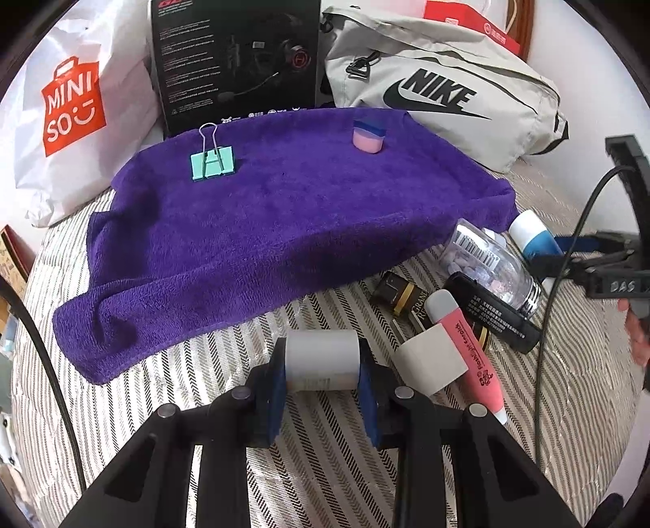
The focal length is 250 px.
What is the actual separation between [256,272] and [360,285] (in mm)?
65

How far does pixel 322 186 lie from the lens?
0.20m

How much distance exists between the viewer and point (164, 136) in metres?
0.24

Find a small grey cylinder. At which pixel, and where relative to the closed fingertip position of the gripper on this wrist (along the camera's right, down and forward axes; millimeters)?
[322,360], offset (1, -3, -34)

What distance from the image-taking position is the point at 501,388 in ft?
0.37

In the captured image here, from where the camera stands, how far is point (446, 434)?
61mm

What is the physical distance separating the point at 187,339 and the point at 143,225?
10.8 centimetres

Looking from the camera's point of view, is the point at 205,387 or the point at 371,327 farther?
the point at 371,327

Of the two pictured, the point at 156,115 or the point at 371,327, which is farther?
the point at 156,115

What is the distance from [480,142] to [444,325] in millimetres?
291

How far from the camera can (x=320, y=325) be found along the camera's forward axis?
0.13 metres

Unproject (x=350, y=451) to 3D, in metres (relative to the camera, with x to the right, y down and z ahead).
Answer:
(0.014, 0.079, 0.097)

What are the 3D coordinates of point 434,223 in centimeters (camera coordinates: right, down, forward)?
(7.0, -3.6, 14.1)

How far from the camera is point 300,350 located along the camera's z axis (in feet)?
0.32

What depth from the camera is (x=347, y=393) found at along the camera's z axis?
11.4 centimetres

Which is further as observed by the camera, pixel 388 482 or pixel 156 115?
pixel 156 115

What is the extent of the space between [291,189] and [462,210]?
5.25 inches

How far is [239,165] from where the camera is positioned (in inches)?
8.51
